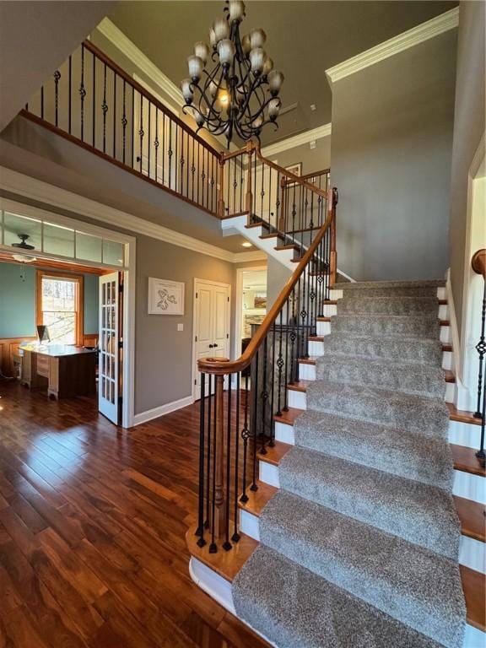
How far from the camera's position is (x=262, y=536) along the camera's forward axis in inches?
55.0

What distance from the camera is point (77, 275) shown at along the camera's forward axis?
7.02m

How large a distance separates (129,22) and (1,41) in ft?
11.9

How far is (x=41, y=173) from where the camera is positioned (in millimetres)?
2338

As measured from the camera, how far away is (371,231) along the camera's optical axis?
152 inches

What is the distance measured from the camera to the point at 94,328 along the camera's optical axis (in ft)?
24.4

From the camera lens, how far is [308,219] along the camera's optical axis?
5383mm

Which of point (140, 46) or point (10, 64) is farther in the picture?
point (140, 46)

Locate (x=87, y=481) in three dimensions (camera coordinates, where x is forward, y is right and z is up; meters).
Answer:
(2.37, -1.40, -1.42)

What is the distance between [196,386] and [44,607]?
3.38 meters

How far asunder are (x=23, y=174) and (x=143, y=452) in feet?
9.67

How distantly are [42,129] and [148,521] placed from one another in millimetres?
3089

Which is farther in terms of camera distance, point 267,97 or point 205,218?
point 267,97

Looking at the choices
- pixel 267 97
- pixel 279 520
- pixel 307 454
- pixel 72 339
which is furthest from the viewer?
pixel 72 339

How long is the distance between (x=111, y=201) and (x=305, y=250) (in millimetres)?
2657

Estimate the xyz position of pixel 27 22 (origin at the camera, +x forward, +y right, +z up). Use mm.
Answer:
(1054, -867, 1212)

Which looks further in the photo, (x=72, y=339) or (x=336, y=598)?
(x=72, y=339)

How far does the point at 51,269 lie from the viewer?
6.48 m

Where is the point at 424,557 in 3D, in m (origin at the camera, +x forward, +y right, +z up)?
(1.13, 0.79, -1.01)

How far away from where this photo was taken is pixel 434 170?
11.3ft

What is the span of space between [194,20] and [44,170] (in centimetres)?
299

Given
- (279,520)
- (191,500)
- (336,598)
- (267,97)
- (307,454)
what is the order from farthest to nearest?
(267,97) → (191,500) → (307,454) → (279,520) → (336,598)

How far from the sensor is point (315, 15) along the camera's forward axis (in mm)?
3307
